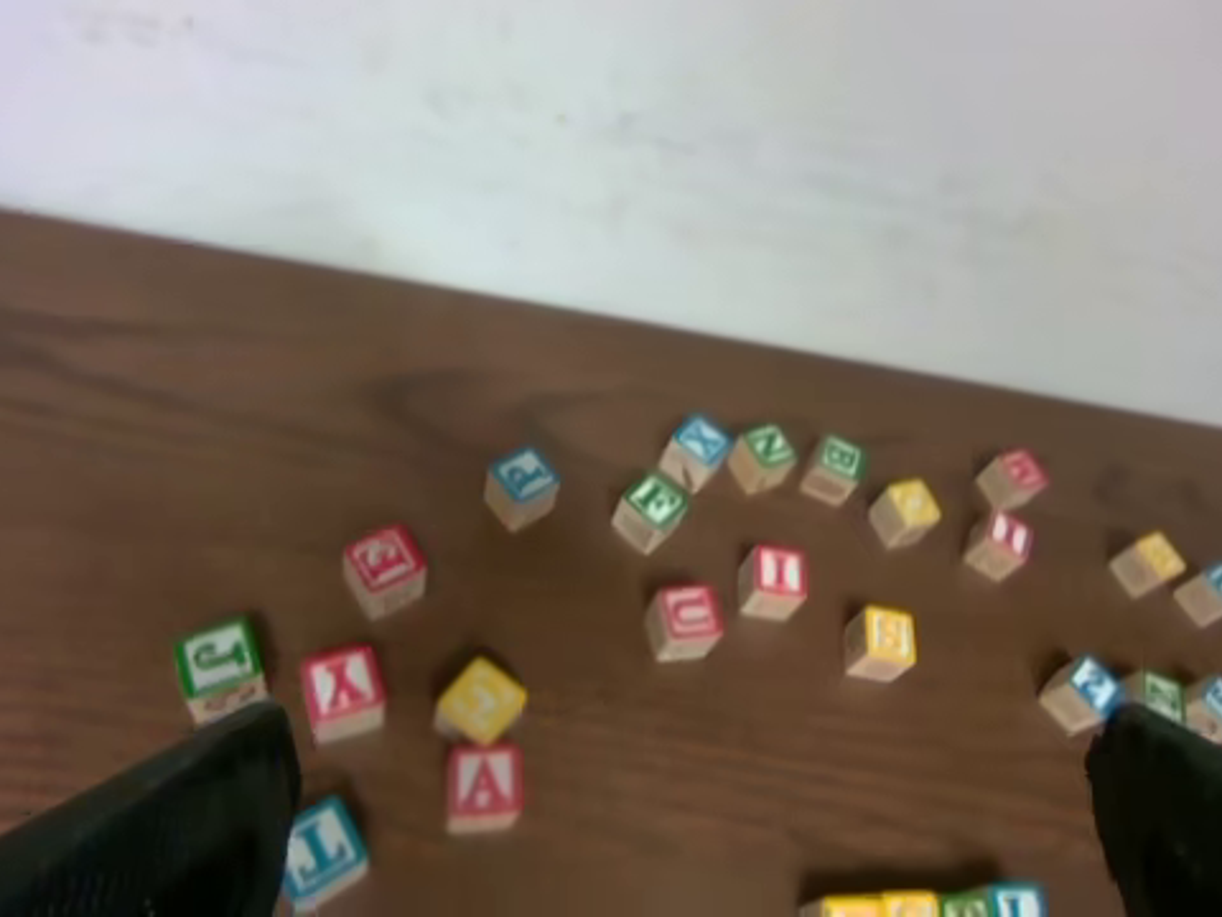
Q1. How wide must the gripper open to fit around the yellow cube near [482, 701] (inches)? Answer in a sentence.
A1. The yellow cube near [482, 701] is roughly 1.4 in across.

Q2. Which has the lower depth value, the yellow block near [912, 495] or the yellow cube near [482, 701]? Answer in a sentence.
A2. Of the yellow block near [912, 495] and the yellow cube near [482, 701], nearest the camera position is the yellow cube.

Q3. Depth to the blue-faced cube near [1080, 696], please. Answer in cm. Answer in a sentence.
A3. The camera sees the blue-faced cube near [1080, 696] at a depth of 48.5 cm.

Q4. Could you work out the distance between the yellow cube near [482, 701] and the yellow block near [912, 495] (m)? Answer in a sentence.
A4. Taking depth into account, the yellow cube near [482, 701] and the yellow block near [912, 495] are 0.298 m apart.

